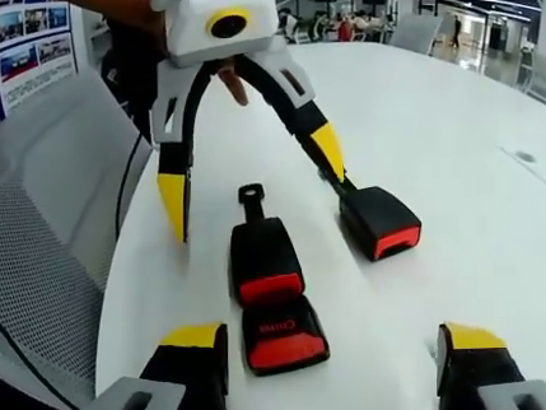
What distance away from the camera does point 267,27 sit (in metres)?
0.143

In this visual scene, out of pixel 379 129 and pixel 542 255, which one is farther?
pixel 379 129

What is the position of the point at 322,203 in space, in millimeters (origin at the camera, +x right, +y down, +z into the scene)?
(53, -2, 286)

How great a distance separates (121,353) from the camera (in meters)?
0.173

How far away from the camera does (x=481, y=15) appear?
3.686m

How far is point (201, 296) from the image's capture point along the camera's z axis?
0.213 metres

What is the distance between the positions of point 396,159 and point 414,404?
30.5cm

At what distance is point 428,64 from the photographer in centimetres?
91.5

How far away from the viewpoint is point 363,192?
247 millimetres

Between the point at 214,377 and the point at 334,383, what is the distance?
0.109 meters

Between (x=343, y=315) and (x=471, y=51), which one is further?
(x=471, y=51)

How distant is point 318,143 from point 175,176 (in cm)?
11.1

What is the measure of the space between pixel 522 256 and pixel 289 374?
0.246 metres

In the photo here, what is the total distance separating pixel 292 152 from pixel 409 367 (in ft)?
1.030

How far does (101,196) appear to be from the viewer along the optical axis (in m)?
0.322

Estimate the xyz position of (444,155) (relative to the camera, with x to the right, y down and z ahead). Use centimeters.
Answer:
(25.3, -7.6, 33.7)

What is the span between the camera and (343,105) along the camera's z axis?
0.531 m

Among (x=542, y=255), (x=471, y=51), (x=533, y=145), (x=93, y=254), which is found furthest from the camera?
(x=471, y=51)

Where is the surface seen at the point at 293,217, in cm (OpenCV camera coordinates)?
(2.1, 1.2, 27.5)

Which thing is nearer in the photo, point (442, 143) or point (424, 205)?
point (424, 205)

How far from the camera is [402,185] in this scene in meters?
0.292

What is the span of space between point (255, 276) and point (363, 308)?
3.29 inches

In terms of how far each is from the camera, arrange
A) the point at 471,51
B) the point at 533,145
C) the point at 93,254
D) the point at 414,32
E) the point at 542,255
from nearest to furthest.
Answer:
the point at 542,255 → the point at 93,254 → the point at 533,145 → the point at 414,32 → the point at 471,51
